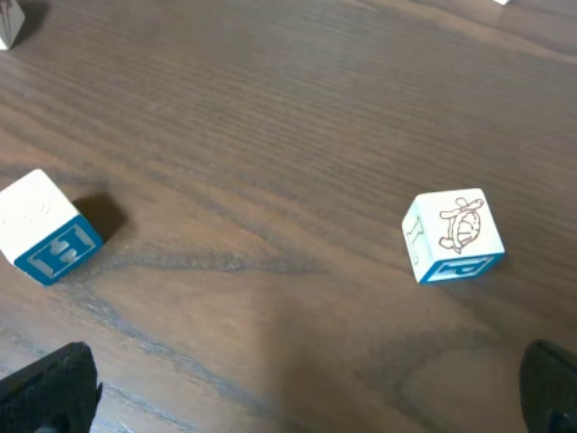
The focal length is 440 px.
Where does the block at (46, 238) sit laterally compared with the fingertips in cm? No need to be exact. Don't use digits.
ten centimetres to the left
How far ahead along the tool axis is the block at (46, 238) from the TCP in cm? No need to be exact. Don't use digits.
eight centimetres
